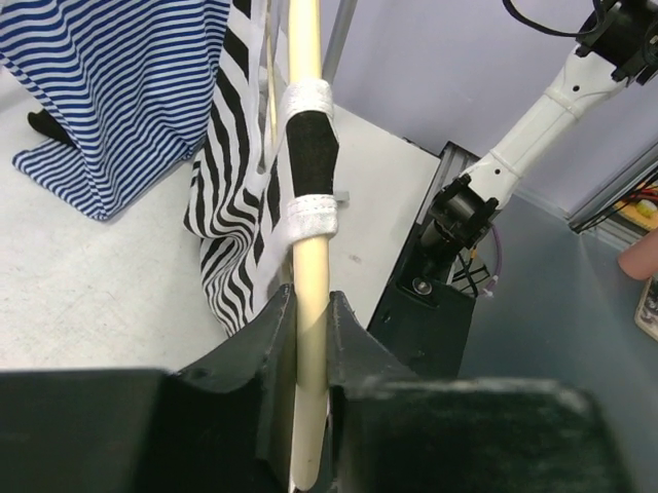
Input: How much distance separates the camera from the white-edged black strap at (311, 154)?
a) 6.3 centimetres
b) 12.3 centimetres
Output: b
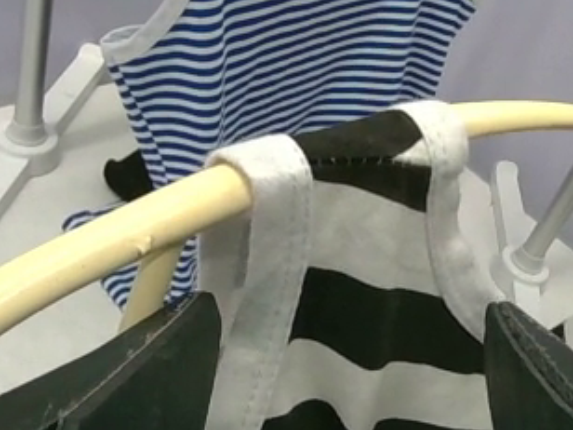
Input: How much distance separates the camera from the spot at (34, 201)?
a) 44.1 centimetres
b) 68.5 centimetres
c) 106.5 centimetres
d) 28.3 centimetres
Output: b
